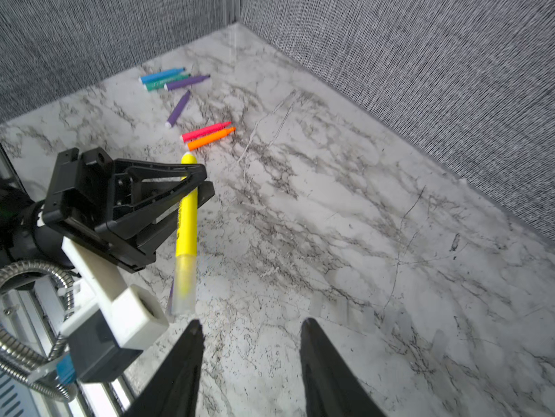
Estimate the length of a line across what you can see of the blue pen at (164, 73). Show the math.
Real span ≈ 11.6 cm
Opposite edges: (140, 81), (184, 68)
Span in the image = √((184 − 140)² + (81 − 68)²) = 46 px
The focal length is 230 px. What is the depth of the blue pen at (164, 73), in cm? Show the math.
Depth = focal length × real span ÷ span in the image = 230 × 11.6 ÷ 46 = 58.0 cm
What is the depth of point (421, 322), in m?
0.38
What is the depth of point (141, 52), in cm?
68.0
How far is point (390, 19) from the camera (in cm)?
50.6
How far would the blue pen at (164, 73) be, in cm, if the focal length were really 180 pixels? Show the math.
Depth = focal length × real span ÷ span in the image = 180 × 11.6 ÷ 46 = 45.4 cm
